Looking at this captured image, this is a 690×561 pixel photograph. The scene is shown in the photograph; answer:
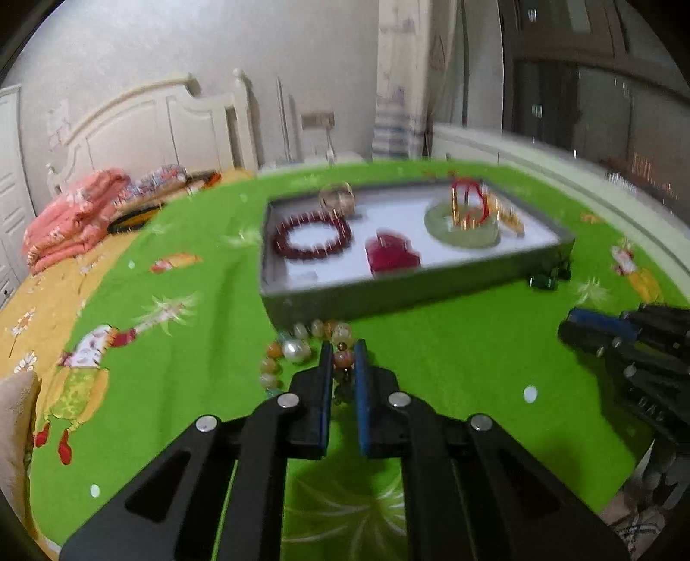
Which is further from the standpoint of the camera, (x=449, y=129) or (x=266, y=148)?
(x=266, y=148)

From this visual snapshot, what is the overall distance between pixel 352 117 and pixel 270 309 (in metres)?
1.44

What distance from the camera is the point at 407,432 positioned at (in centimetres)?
6.4

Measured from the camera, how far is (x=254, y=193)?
0.39m

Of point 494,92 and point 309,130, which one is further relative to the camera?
point 309,130

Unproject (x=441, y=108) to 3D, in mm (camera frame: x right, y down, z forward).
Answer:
(381, -688, 831)

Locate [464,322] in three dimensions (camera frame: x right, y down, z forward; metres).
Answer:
(0.079, 0.025, 0.162)

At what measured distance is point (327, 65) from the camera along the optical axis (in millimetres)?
1039

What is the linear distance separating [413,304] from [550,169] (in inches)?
21.68

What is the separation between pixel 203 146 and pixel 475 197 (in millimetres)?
1376

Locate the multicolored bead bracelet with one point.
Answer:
[298,350]

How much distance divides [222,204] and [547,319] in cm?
42.8

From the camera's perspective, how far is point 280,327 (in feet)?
0.54

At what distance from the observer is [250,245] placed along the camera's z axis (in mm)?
256

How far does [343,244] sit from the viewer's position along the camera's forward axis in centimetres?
23.0

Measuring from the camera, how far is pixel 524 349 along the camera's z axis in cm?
13.8

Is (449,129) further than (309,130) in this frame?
No

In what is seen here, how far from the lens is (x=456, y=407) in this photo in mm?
117
